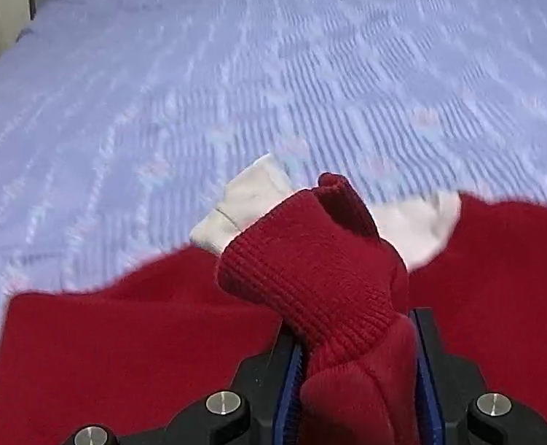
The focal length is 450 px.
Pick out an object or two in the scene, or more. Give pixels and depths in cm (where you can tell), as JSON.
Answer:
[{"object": "lilac bedspread", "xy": [363, 76], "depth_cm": 40.9}, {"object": "white inner cuff", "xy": [247, 200]}, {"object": "white collar", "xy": [422, 229], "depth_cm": 23.4}]

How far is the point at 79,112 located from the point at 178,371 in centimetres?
38.8

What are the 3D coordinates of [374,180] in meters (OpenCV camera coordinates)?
(0.064, -0.027, 0.280)

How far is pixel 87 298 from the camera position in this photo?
0.230 meters

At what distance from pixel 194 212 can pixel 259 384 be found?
0.688 feet

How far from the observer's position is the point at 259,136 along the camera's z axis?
345mm

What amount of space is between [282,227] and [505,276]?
146mm

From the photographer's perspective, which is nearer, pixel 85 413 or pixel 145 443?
pixel 145 443

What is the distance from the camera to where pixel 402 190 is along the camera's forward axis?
27.0cm

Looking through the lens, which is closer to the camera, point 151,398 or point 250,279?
point 250,279

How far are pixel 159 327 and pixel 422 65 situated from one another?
1.159ft

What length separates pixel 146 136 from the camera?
1.256ft

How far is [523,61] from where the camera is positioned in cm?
39.3

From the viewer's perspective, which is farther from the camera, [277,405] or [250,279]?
[250,279]

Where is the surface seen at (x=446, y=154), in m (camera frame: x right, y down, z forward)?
(0.119, -0.047, 0.292)

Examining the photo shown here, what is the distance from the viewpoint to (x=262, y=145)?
33.3 cm

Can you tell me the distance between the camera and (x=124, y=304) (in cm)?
21.8

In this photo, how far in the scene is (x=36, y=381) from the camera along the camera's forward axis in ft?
0.631
